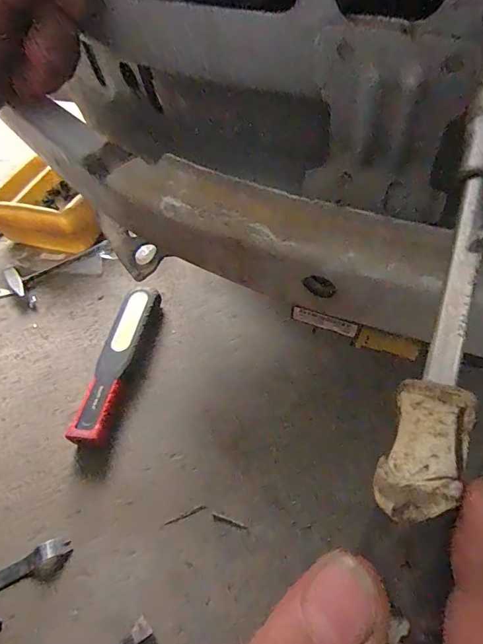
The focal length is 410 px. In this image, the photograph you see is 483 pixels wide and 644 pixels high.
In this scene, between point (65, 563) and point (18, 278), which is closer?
point (65, 563)

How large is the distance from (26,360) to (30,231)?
0.929 feet

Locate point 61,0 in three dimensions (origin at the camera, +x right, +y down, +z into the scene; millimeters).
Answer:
(-78, -142, 199)

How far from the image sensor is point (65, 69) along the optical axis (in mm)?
224

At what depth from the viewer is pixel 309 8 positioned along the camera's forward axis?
0.155m

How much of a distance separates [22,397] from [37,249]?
0.357m

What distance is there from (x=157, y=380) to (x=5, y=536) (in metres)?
0.295

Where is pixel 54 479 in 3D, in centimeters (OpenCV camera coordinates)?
(-27.4, 23.8, 63.3)

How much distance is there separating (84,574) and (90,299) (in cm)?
48.0

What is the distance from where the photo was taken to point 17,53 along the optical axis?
21.3 centimetres

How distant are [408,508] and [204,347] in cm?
65.3

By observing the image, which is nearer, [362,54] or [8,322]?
[362,54]

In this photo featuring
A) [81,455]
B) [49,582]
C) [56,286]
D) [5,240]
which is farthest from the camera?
[5,240]

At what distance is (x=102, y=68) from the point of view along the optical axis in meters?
0.229

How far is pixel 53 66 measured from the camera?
222 millimetres

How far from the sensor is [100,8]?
20.4 cm

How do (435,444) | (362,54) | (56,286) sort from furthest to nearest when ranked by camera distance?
(56,286) > (362,54) > (435,444)

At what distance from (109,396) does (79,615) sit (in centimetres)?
28.7

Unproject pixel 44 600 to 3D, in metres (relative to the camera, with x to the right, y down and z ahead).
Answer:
(-0.251, 0.364, 0.543)

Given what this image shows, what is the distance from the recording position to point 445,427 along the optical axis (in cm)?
8.6

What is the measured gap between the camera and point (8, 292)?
2.854 feet

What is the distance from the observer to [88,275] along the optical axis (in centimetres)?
87.0

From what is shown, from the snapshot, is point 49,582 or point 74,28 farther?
point 49,582
